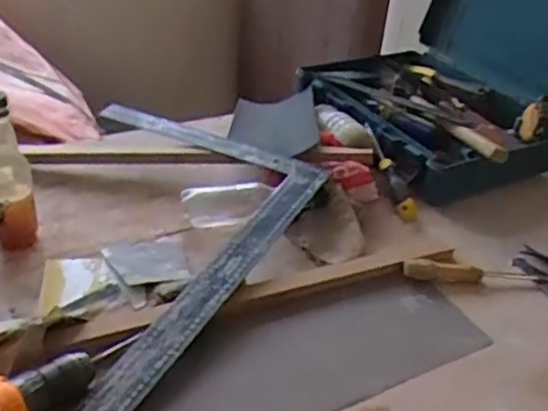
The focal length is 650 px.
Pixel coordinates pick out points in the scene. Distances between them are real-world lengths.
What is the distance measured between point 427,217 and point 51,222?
1.726 feet

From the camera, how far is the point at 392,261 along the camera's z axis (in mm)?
861

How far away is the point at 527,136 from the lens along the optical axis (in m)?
1.172

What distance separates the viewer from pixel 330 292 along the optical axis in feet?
2.594

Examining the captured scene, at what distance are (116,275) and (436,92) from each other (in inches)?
25.81

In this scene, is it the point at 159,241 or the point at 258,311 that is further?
the point at 159,241

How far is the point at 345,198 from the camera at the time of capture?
3.014ft

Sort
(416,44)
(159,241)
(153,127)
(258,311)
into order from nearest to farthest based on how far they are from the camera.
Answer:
(258,311)
(159,241)
(153,127)
(416,44)

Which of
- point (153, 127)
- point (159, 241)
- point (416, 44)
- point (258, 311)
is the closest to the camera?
point (258, 311)

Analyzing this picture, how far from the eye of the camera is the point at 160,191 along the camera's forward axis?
97.6 centimetres

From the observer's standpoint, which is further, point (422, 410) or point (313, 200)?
point (313, 200)

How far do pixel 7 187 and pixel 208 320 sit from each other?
0.326 metres

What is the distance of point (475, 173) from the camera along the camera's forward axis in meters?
1.008

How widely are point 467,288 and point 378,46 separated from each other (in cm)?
93.6

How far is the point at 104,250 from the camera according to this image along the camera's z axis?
0.826 metres

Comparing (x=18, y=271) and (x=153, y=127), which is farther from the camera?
(x=153, y=127)

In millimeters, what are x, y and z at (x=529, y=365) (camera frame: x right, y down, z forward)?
(295, 184, 746)

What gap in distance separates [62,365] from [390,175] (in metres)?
0.550

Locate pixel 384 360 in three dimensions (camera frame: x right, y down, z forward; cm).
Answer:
(12.3, 17.3, 72.9)

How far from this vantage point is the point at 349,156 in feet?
3.228

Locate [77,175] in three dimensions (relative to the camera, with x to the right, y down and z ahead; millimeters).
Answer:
(-286, -44, 962)

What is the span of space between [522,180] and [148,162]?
61.1 cm

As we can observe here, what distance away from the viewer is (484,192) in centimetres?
105.8
